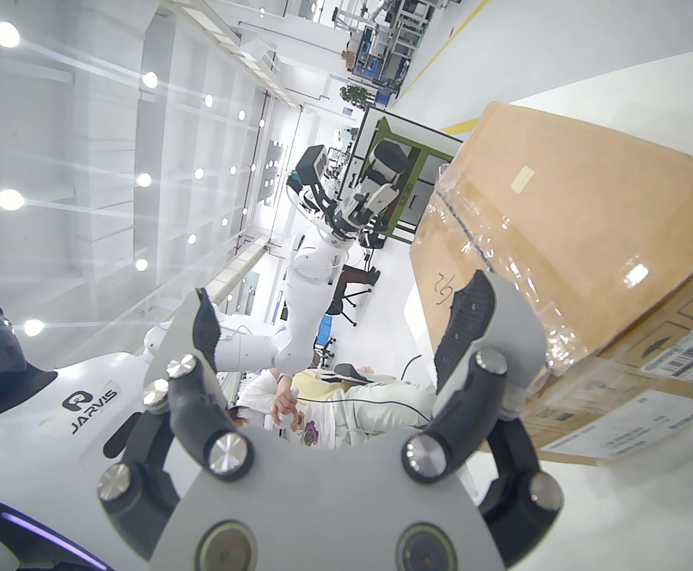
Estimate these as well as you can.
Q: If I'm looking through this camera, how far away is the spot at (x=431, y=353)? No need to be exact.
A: 0.62 metres
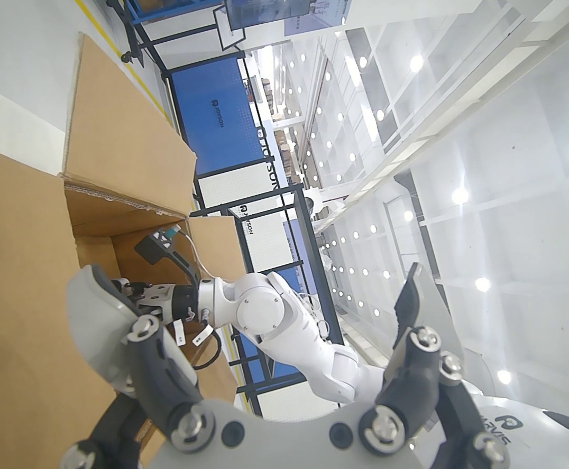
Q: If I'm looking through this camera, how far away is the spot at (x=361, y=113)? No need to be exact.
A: 5.55 metres
